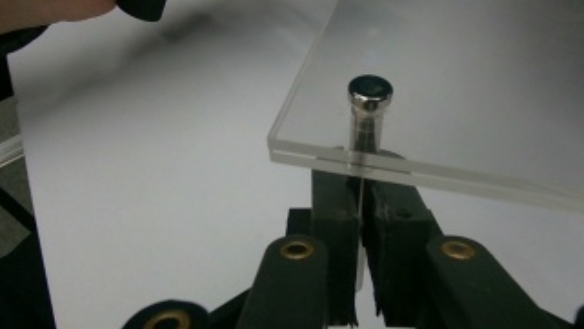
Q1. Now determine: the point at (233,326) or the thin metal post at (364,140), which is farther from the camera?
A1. The thin metal post at (364,140).

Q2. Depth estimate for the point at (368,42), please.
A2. 0.219 metres.

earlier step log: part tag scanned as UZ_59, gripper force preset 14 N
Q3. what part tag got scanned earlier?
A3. The scanned part tag was UZ_59.

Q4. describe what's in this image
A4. A black gripper with brass-ringed joints is at a shiny round-headed metal post by the edge of a clear plastic sheet, with a white surface behind and part of a hand at the top left.

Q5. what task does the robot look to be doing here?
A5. It looks like it's gripping or lining up a small metal post at the edge of a clear sheet.

